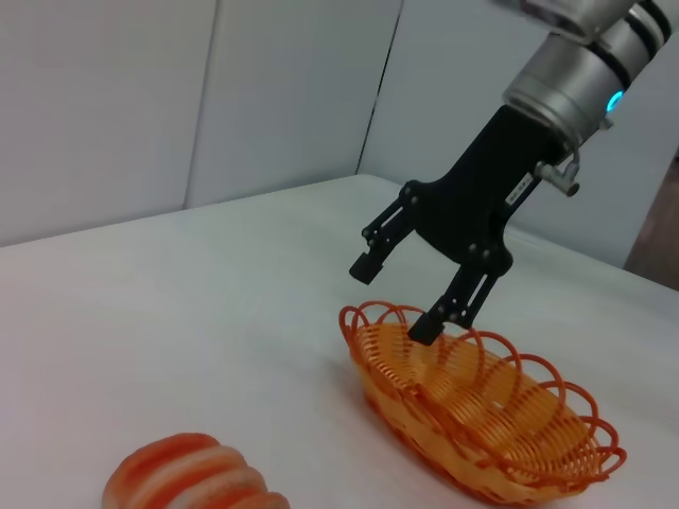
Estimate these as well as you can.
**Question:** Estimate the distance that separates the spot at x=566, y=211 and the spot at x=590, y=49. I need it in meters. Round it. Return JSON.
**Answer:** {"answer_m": 0.53}

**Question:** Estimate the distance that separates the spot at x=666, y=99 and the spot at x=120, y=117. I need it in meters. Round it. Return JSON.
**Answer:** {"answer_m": 0.61}

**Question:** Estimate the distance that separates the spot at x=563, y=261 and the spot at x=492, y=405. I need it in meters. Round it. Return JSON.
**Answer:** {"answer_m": 0.43}

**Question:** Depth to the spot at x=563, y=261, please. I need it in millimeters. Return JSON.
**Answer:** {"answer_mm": 785}

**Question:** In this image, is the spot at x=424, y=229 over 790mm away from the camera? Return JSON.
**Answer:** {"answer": false}

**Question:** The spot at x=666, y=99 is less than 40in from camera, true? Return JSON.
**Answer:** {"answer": true}

